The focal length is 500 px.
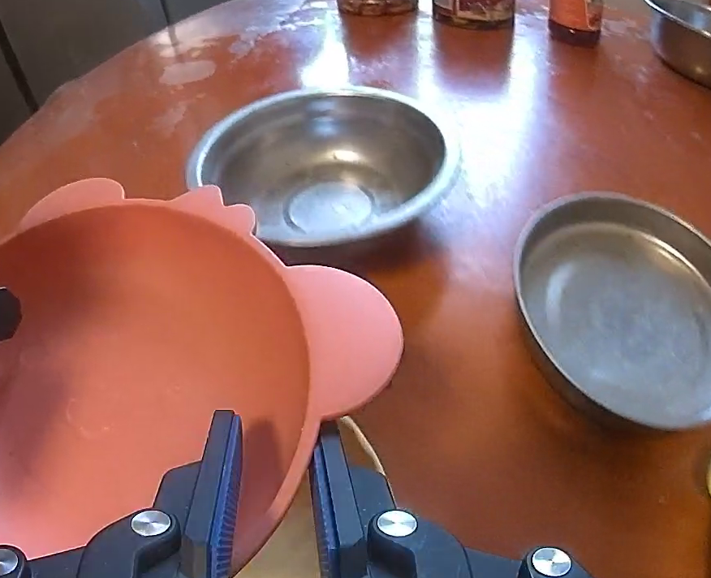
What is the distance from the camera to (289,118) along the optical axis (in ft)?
0.999

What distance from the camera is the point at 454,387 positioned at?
0.691 ft

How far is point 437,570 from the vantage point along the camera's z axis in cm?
6.7

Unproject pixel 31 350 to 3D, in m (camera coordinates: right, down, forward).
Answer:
(-0.117, 0.023, 0.153)

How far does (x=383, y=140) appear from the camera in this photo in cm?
29.8

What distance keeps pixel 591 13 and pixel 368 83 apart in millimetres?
264

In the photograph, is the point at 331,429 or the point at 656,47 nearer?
the point at 331,429

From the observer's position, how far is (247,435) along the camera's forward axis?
0.440 ft

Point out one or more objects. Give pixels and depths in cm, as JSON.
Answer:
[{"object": "large steel bowl", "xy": [325, 163], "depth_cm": 31.1}, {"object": "shallow steel pan", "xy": [637, 309], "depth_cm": 22.9}]

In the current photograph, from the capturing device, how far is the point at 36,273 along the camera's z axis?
0.512ft

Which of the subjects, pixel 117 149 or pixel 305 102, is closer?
pixel 305 102

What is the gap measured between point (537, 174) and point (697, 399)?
0.566 ft

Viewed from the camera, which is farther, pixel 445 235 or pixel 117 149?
pixel 117 149

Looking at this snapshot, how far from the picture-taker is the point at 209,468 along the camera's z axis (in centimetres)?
9.3

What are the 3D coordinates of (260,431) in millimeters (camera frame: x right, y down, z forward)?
(-25, 39, 132)

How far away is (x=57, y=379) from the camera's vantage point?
0.149 metres

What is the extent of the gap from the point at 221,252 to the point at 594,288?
18.8 cm

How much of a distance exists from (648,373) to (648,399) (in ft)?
0.046
